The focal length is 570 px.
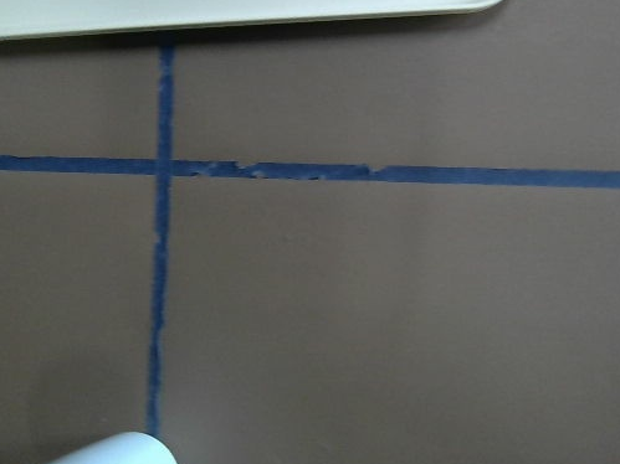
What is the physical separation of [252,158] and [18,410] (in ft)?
0.724

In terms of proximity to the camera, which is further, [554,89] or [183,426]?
[183,426]

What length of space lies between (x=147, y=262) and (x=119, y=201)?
4.2cm

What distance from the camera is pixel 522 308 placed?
13.15 inches

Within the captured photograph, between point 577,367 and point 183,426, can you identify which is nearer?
point 577,367

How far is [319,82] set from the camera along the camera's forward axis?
34.9 cm

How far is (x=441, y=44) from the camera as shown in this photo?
341 millimetres

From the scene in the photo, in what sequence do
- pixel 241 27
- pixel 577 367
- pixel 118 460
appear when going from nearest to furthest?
1. pixel 118 460
2. pixel 577 367
3. pixel 241 27

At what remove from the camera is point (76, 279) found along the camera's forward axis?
1.199 feet

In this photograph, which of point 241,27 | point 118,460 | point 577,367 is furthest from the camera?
point 241,27

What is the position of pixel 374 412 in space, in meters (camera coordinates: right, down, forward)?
(0.038, 0.107, 0.343)

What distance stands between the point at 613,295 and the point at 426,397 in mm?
121

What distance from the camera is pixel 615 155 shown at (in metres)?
0.329

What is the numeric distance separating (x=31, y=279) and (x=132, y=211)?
8.0 centimetres

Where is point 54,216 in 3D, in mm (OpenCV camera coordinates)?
(-164, -10, 368)

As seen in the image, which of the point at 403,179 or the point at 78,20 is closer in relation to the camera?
the point at 403,179

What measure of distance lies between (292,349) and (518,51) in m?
0.222

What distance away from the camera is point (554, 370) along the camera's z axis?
33.1 centimetres

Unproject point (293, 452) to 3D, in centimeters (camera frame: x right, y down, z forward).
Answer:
(-1.0, 13.3, 34.8)

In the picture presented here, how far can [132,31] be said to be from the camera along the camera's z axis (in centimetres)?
35.6

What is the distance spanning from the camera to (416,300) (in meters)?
0.341

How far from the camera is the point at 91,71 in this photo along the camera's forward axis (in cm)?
36.6

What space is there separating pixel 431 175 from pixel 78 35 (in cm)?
24.1
